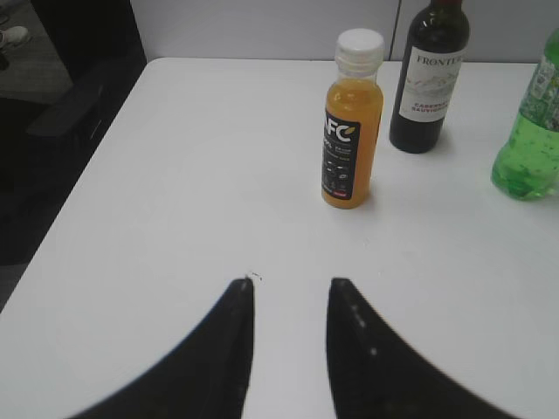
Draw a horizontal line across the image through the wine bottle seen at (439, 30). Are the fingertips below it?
Yes
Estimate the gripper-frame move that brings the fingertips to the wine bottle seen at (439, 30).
0.148 m to the right / 0.077 m up / 0.350 m forward
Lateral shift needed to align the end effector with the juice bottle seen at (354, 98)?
0.058 m to the right
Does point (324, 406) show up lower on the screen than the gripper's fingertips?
Yes
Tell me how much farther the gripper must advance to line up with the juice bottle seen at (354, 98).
Around 0.278 m
